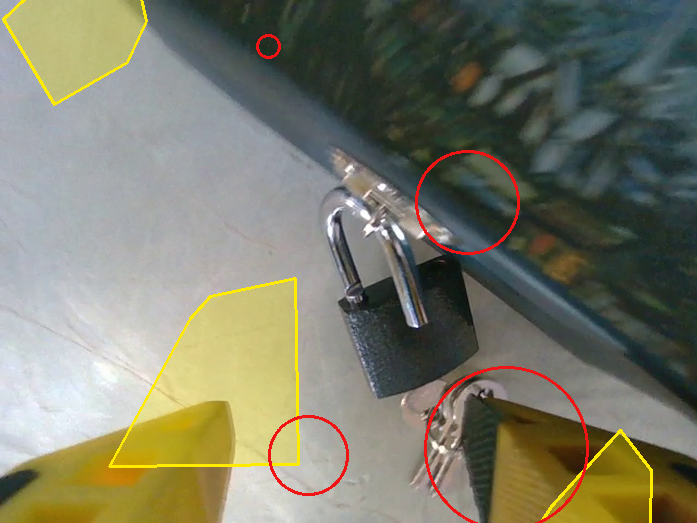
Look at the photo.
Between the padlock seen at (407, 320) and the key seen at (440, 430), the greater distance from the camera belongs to the key.
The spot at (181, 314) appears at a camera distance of 12.6 centimeters.
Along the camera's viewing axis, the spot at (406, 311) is 10.1 centimeters out.
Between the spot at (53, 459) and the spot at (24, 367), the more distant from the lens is the spot at (24, 367).
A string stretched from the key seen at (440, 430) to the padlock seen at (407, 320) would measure 4.4 centimeters.
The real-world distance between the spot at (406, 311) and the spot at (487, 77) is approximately 6.2 centimeters.
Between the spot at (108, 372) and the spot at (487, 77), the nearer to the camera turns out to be the spot at (487, 77).
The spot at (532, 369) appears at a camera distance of 12.4 centimeters.
